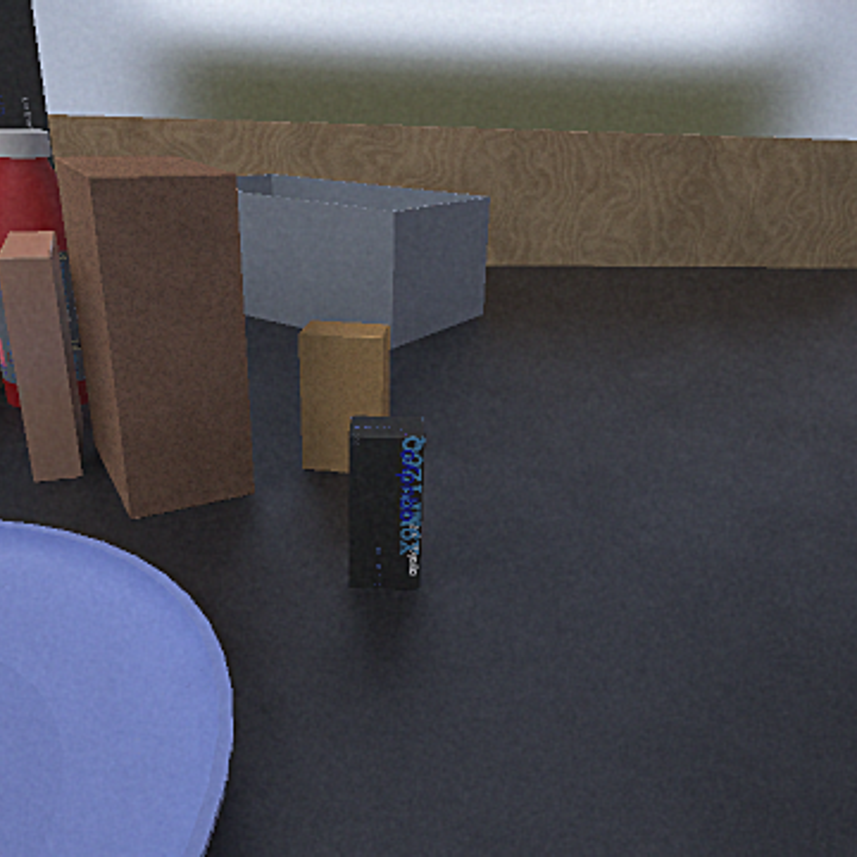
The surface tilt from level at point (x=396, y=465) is 90°.
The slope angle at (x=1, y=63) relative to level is 90°.
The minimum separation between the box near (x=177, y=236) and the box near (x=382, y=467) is 3.0 in.
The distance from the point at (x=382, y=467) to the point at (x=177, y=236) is 5.0 in.
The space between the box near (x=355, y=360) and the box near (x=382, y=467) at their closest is 3.2 in.
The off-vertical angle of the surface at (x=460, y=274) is 0°.
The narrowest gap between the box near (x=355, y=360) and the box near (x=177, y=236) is 1.2 in.
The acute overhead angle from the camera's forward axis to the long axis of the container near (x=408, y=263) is 57°.
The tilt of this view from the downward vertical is 68°.
